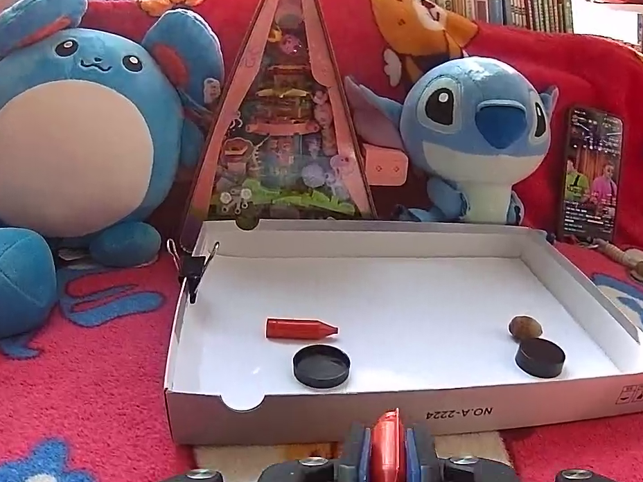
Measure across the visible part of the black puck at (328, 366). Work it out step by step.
True size ~ 3.3 cm
Edge pixels: (293, 366), (349, 366)
Apparent size = 349 - 293 = 56 px
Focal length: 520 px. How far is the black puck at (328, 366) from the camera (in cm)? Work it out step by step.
Depth = focal length * true size / apparent size = 520 * 3.3 / 56 = 30.6 cm
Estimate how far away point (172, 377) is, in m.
0.243
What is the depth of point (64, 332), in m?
0.292
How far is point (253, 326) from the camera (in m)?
0.333
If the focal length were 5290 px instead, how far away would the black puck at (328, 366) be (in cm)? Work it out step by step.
Depth = focal length * true size / apparent size = 5290 * 3.3 / 56 = 311.7 cm
